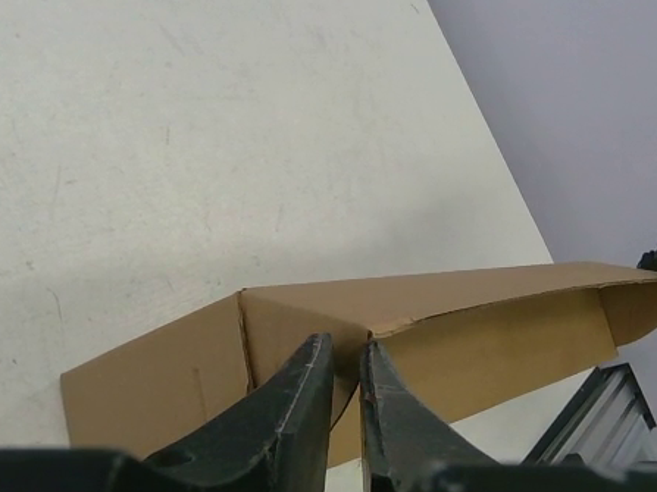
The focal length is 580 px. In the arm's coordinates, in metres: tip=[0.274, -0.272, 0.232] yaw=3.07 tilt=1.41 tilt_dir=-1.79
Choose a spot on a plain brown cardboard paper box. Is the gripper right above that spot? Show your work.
Plain brown cardboard paper box: at (475, 338)
Going straight down, the gripper lands at: (340, 353)
Gap right in the picture ≈ 0.123 m
Gap up in the picture ≈ 0.051 m
Picture right, in the arm's axes = (cos(yaw), sin(yaw)) = (cos(3.07), sin(3.07)) = (-0.997, 0.072)
Picture up, in the arm's axes = (-sin(yaw), cos(yaw)) = (-0.072, -0.997)
Move = gap right · picture right + gap up · picture up = 0.123 · (-0.997, 0.072) + 0.051 · (-0.072, -0.997) = (-0.126, -0.042) m
Target = tip + move = (0.274, -0.272) + (-0.126, -0.042) = (0.148, -0.314) m
Length of the move = √((-0.126)² + (-0.042)²) = 0.133 m
Lined up (within 0.02 m)? 0.133 ≥ 0.02, so no
